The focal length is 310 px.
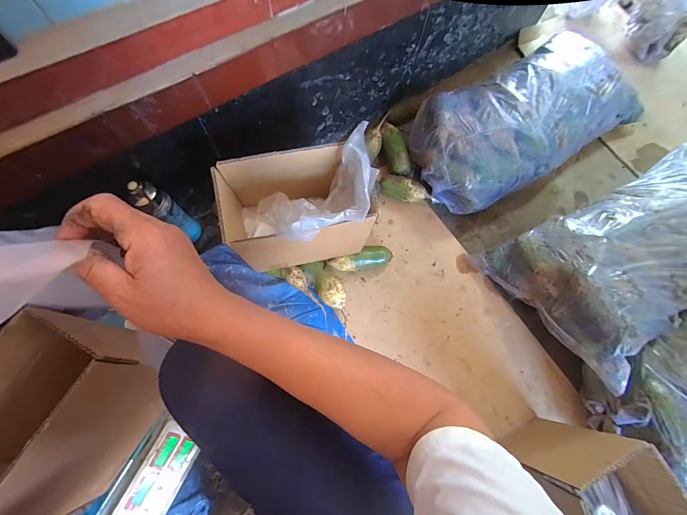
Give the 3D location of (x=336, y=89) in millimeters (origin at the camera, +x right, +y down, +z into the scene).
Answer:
(-18, -407, 747)

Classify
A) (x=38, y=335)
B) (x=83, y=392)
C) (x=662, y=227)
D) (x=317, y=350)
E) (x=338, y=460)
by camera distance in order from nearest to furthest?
(x=317, y=350), (x=338, y=460), (x=83, y=392), (x=38, y=335), (x=662, y=227)

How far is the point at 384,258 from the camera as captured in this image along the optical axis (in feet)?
2.527

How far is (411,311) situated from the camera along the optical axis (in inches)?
30.61

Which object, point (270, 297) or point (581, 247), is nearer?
point (581, 247)

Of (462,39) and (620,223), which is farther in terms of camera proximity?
(462,39)

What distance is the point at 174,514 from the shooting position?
0.614 m

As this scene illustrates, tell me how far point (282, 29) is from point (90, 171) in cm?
41.0

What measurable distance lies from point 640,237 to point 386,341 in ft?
1.810

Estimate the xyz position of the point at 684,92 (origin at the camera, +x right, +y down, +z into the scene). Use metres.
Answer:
(0.968, -0.468, 0.874)

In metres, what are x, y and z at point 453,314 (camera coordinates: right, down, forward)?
(0.278, 0.144, 0.777)

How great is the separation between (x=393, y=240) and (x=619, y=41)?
92.2 cm

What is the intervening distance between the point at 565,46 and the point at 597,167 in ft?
1.086

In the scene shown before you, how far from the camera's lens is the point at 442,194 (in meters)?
0.800

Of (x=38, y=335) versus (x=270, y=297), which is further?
(x=270, y=297)

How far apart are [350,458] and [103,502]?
21.95 inches

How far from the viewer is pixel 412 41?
0.755m

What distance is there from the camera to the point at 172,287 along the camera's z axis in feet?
0.685

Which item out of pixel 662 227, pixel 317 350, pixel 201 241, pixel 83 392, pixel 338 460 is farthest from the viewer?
pixel 201 241

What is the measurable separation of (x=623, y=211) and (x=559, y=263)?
0.176 meters

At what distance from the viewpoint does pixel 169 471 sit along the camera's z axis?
0.610 meters

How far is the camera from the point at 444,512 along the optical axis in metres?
0.189

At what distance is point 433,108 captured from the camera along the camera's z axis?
0.751 meters
